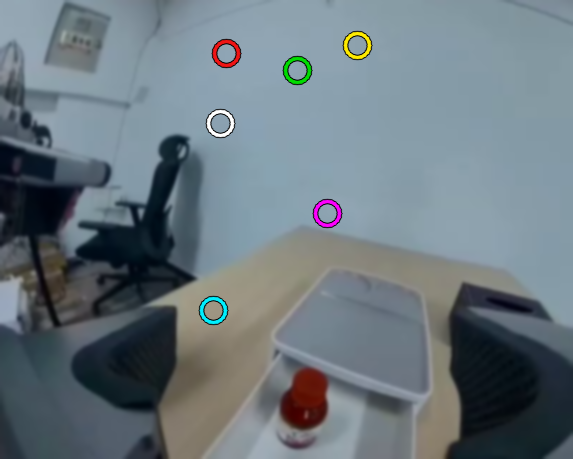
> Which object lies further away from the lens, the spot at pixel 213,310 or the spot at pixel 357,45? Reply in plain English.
Depth comparison of the spot at pixel 213,310 and the spot at pixel 357,45: the farther is the spot at pixel 357,45.
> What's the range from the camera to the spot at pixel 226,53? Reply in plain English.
Seen from the camera, the spot at pixel 226,53 lies at a depth of 113.8 cm.
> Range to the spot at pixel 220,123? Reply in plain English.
In camera coordinates, the spot at pixel 220,123 has a depth of 126.5 cm.
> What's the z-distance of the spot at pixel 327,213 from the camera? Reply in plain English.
The camera sees the spot at pixel 327,213 at a depth of 106.9 cm.
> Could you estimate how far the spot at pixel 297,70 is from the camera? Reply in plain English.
From the lens, the spot at pixel 297,70 is about 96.5 cm away.
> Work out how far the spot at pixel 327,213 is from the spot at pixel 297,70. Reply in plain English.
The straight-line distance between the spot at pixel 327,213 and the spot at pixel 297,70 is 79.4 cm.
